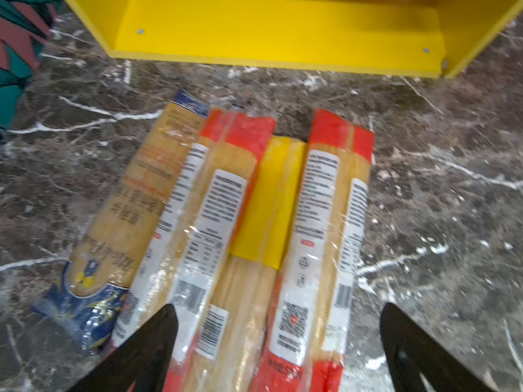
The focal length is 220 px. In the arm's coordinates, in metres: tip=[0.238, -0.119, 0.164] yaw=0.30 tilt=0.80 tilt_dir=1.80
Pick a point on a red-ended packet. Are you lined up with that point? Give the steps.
Red-ended packet: at (301, 364)
Where the gripper would land, going straight down: (269, 290)
Error right in the image ≈ 0.026 m
Error up in the image ≈ -0.053 m
Image right, in the arm's axes = (cos(yaw), sin(yaw)) = (cos(0.30), sin(0.30)) = (0.955, 0.296)
Image up, in the arm's axes = (-sin(yaw), cos(yaw)) = (-0.296, 0.955)
Move = error right × image right + error up × image up = 0.026 × (0.955, 0.296) + (-0.053) × (-0.296, 0.955) = (0.041, -0.043) m
Target = tip + move = (0.238, -0.119) + (0.041, -0.043) = (0.279, -0.162) m
Distance to move = √(0.041² + (-0.043)²) = 0.059 m
Lined up (within 0.02 m)? 0.059 ≥ 0.02, so no
